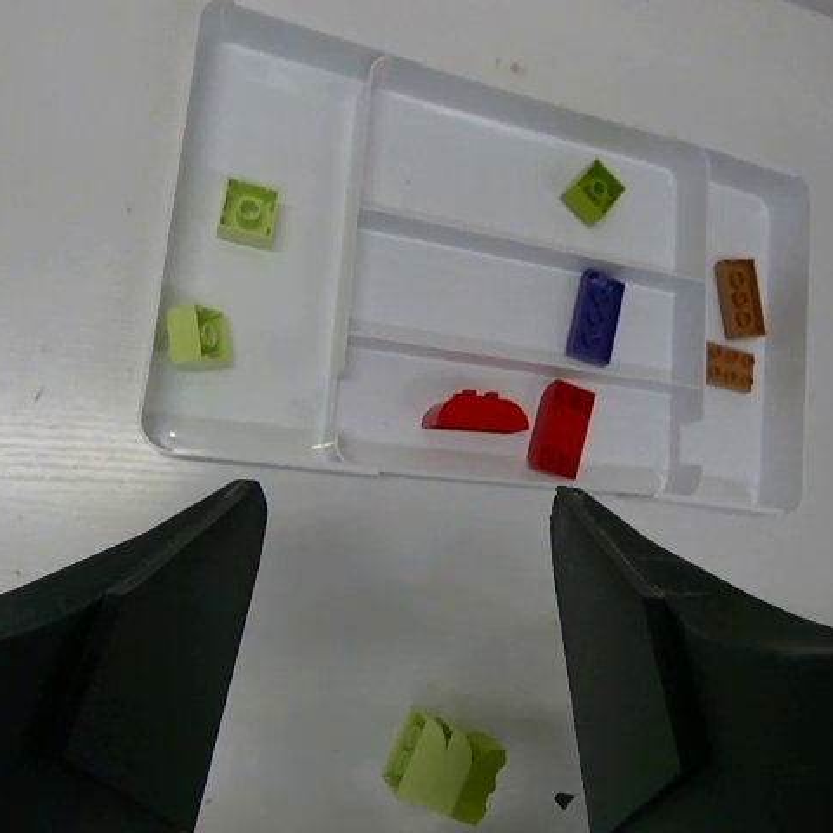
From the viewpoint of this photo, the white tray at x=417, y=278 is 0.461 m away.
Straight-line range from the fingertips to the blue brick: 0.372 m.
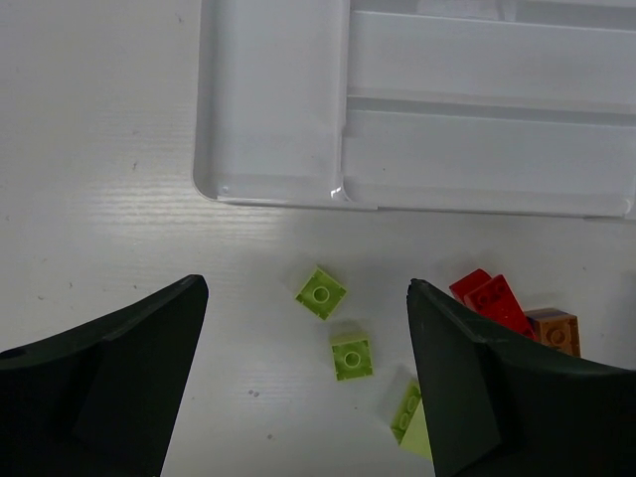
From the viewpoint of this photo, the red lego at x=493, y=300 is 0.297 m away.
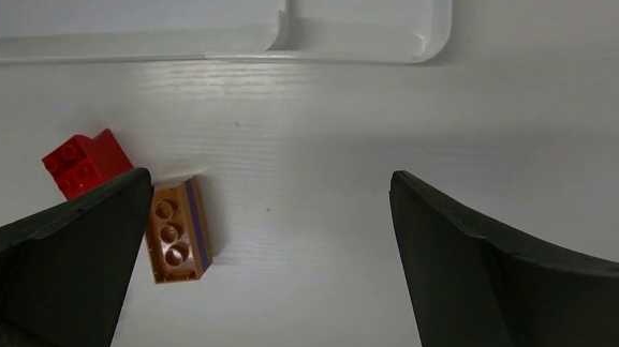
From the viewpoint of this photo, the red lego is 0.268 m away.
